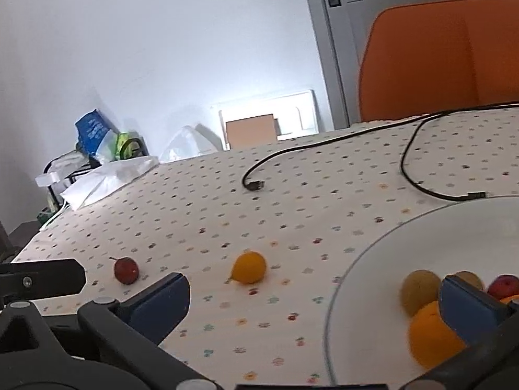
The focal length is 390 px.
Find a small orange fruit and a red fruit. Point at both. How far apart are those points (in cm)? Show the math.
Small orange fruit: pixel (250, 266), depth ~ 28.9 cm
Red fruit: pixel (505, 285), depth ~ 19.8 cm
Offset in the image plane ~ 15.8 cm
Depth offset = 28.9 - 19.8 = 9.1 cm
Distance = sqrt(offset in the image plane**2 + depth offset**2) = sqrt(15.8**2 + 9.1**2) = 18.2 cm
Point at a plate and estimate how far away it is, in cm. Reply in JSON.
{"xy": [491, 238], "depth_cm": 24.4}
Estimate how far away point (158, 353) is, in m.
0.07
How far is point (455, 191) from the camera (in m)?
0.35
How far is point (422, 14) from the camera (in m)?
0.71
